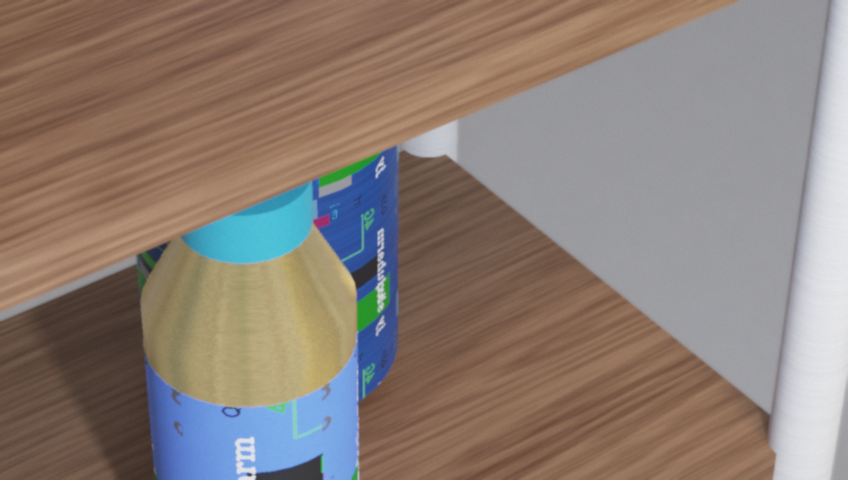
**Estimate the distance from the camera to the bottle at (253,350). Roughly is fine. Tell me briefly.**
20 inches.

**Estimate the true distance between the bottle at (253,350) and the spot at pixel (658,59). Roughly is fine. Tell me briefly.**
83 inches

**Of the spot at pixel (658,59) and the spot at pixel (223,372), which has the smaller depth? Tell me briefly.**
The spot at pixel (223,372) is closer.

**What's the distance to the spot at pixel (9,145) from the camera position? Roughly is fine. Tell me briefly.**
Depth: 17 inches.

